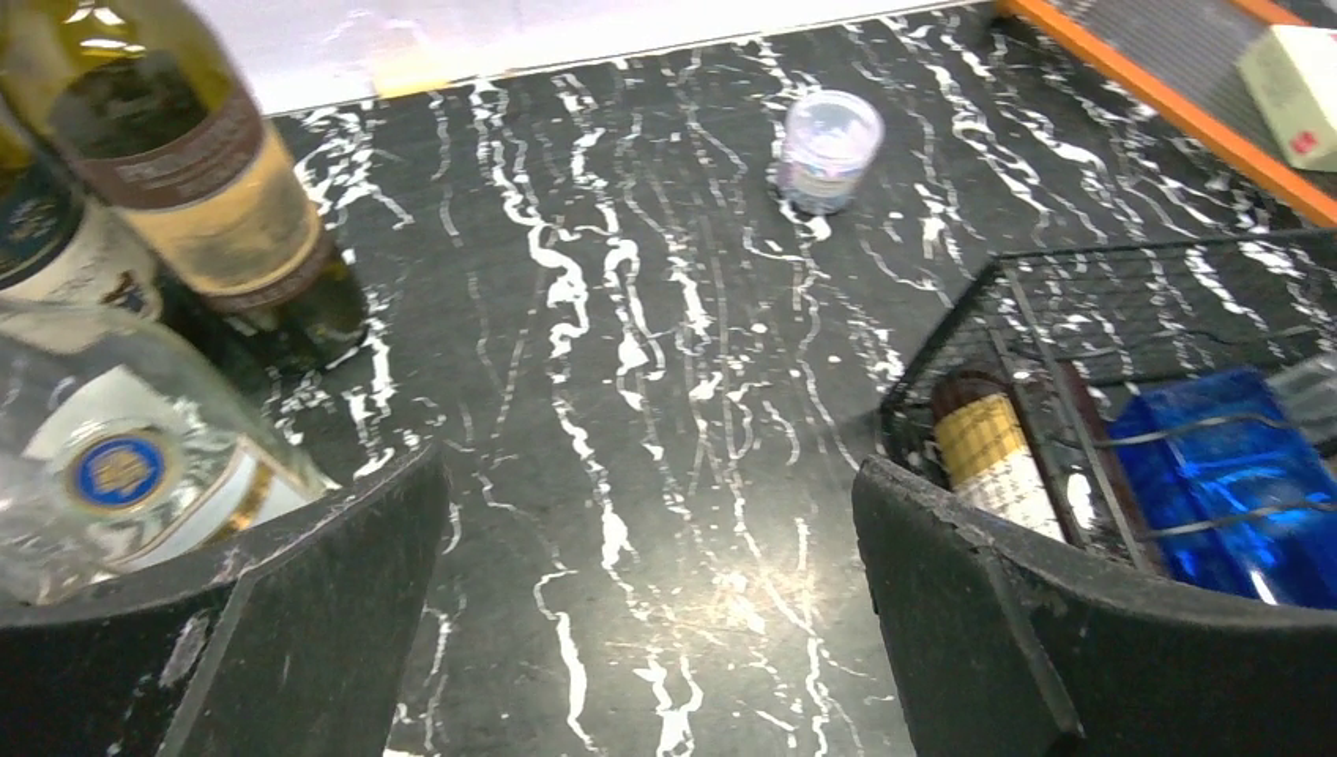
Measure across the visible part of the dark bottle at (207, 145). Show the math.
Physical size ≈ 6.8 cm
Edge pixels: (130, 223), (252, 101)
Size in the image = sqrt((252 - 130)^2 + (223 - 101)^2) = 173 px
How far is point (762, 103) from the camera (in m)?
0.507
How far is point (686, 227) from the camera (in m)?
0.451
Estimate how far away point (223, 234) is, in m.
0.283
